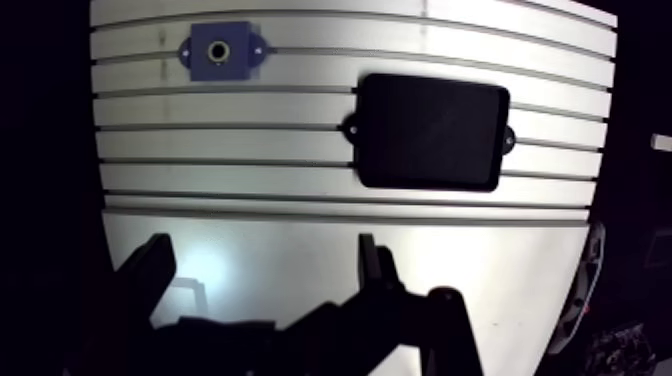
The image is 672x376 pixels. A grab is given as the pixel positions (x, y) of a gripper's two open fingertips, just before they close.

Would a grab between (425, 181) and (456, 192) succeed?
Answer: No

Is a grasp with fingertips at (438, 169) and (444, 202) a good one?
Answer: Yes

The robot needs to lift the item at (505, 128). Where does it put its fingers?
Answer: [[436, 91], [438, 70]]

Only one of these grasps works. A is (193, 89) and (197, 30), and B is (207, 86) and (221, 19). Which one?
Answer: B

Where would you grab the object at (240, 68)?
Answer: [[221, 86], [223, 18]]

